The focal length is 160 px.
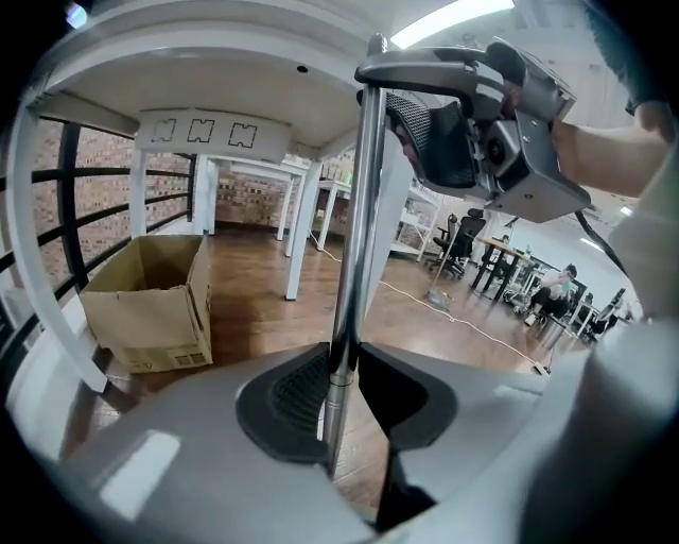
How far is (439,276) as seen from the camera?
82.88 inches

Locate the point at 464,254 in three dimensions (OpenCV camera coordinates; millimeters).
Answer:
(1845, -211, 2091)

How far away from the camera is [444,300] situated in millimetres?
1293

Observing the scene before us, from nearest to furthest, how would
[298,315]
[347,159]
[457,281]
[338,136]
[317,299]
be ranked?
[338,136] < [298,315] < [317,299] < [347,159] < [457,281]

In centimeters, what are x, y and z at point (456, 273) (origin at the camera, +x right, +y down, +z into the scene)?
(215.0, 9.9, 265.1)

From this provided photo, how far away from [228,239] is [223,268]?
0.616 m

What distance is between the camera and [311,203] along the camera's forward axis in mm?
654

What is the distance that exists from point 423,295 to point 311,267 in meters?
1.010

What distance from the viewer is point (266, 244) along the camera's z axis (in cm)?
147.2

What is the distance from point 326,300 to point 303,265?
1.546 feet

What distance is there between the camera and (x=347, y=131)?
38.2cm

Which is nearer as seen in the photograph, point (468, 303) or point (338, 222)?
point (468, 303)

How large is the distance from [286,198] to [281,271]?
870 millimetres

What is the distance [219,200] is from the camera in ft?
4.788

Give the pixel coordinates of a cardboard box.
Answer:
(149, 303)

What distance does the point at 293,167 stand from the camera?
1.021m

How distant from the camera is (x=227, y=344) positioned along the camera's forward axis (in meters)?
0.468

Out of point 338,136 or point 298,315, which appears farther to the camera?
point 298,315
